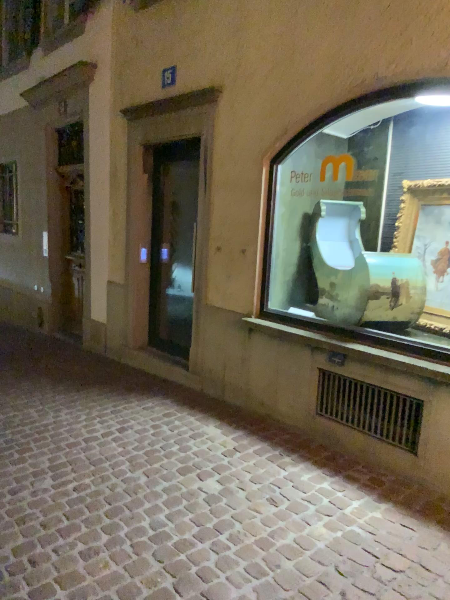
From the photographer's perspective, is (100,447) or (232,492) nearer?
(232,492)

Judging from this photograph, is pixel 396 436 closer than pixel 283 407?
Yes

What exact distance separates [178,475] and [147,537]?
0.53 m

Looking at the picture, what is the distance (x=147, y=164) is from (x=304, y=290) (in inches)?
79.1

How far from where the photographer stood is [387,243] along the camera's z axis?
3.04 m

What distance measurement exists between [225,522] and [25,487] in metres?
1.06

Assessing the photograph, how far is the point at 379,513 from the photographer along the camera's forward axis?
235 centimetres

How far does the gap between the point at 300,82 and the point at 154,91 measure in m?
1.65

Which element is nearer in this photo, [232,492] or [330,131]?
[232,492]

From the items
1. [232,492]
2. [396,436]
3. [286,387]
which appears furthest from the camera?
[286,387]

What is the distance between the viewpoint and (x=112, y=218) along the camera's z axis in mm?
4922

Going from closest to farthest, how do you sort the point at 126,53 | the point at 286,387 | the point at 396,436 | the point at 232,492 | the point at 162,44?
the point at 232,492, the point at 396,436, the point at 286,387, the point at 162,44, the point at 126,53

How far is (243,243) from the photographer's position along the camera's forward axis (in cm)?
363

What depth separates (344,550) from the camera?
6.84 feet

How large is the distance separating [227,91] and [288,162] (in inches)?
26.9

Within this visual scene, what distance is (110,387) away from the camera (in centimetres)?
415

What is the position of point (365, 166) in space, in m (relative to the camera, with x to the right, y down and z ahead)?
(1.08, -0.97, 3.81)

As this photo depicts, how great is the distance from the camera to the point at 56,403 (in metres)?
3.78

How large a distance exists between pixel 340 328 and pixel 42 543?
2.02 metres

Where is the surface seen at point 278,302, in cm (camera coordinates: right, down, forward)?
(42, 7, 379)

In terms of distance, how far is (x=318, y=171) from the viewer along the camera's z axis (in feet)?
10.5

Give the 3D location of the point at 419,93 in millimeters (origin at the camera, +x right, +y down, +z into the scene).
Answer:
(1056, -1079, 2701)

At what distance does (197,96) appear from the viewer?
3895 millimetres
